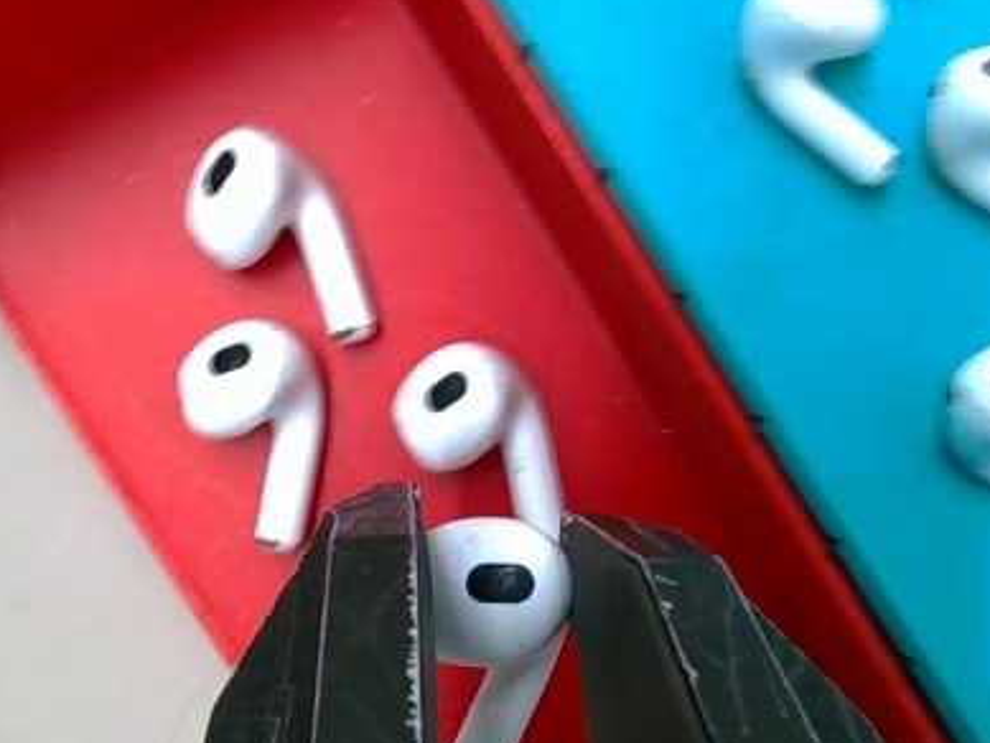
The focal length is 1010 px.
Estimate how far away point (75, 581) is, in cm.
13.9
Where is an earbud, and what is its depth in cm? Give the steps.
Pixel: (253, 192)
Endpoints: (203, 155), (376, 327)
Apparent size = sqrt((376 - 203)^2 + (327 - 155)^2) = 244 px
Real size: about 3.0 cm
Distance from the camera = focal length * real size / apparent size = 1010 * 3.0 / 244 = 12.4 cm
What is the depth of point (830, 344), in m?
0.13
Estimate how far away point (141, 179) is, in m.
0.13
